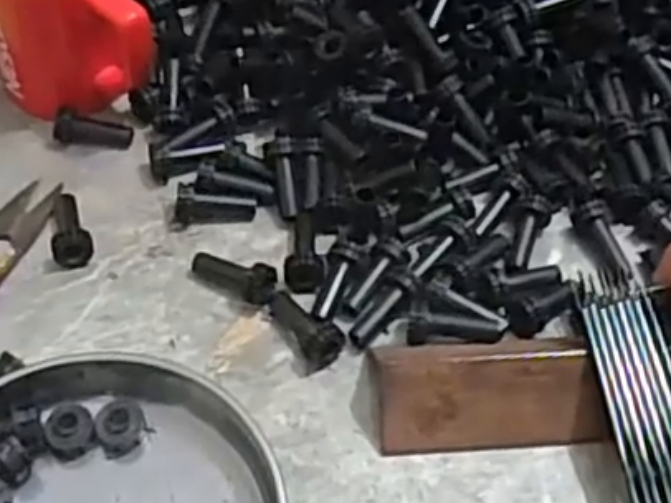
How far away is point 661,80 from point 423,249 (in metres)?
0.17

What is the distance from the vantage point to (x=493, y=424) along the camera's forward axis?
38.8 centimetres

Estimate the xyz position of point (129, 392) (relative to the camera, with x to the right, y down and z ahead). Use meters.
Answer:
(-0.083, 0.057, 0.400)

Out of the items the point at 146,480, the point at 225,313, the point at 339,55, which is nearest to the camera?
the point at 146,480

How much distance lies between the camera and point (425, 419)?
1.266ft

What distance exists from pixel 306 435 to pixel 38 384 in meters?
0.11

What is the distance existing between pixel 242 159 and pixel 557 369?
18.3cm

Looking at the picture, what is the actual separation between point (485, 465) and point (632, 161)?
0.592 feet

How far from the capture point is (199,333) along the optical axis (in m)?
0.42

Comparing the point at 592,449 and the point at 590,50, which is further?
the point at 590,50

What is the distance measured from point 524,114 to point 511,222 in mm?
61

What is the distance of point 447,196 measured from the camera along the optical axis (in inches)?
18.07

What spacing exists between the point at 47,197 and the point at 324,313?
0.15 meters

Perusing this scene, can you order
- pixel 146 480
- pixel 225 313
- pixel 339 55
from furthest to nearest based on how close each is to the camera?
pixel 339 55 > pixel 225 313 > pixel 146 480

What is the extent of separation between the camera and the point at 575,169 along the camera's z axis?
0.48 metres

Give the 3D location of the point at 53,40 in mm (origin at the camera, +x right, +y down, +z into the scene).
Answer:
(-140, -104, 475)

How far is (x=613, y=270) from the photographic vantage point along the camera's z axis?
1.476 feet

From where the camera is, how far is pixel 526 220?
0.45m

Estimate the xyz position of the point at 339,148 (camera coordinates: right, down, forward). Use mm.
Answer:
(2, -51, 476)

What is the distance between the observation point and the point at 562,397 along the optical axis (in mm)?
389

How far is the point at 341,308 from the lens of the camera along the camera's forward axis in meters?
0.42

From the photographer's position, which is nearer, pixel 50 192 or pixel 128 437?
pixel 128 437

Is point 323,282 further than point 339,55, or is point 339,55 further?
point 339,55
